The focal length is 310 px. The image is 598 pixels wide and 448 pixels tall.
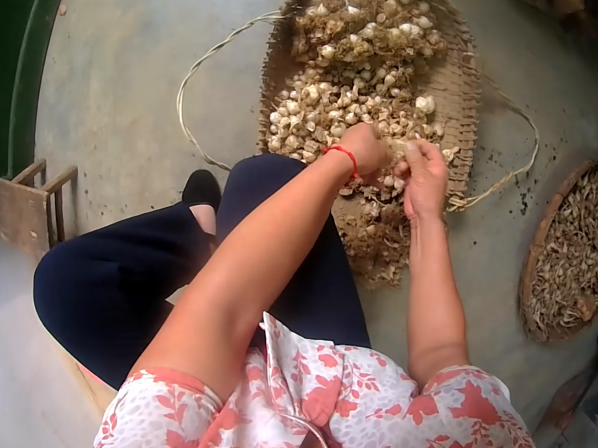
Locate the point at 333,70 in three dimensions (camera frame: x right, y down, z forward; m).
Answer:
(0.067, -0.301, 0.548)

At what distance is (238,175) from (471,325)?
29.90 inches

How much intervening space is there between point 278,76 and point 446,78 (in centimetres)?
33.9

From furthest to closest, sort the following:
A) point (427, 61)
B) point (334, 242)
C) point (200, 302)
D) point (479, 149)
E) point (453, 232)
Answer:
point (453, 232)
point (479, 149)
point (427, 61)
point (334, 242)
point (200, 302)

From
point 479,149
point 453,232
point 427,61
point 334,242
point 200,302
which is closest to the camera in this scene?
point 200,302

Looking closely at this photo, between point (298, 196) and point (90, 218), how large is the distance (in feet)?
2.238

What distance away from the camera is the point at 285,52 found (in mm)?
505

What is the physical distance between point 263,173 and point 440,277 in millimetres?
282

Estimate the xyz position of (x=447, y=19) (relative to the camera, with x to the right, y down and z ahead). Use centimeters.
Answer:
(27.9, -38.0, 43.3)

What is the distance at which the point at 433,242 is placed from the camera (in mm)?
400

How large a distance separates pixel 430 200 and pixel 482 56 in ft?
1.455

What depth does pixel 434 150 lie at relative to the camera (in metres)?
0.424

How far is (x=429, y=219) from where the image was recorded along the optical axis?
0.400 meters

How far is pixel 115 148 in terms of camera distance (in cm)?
63.9

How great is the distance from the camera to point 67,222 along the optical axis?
70.2cm

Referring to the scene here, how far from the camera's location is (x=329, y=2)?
1.379 feet

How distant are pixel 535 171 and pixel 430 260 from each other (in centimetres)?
48.5

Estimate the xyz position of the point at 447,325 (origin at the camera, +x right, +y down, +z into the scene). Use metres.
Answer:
(0.204, 0.147, 0.377)

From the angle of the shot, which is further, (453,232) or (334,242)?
(453,232)

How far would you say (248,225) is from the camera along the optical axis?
0.919 ft

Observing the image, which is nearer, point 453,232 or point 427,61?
point 427,61

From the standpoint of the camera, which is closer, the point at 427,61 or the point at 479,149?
the point at 427,61

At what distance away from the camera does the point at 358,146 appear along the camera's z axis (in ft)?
1.154
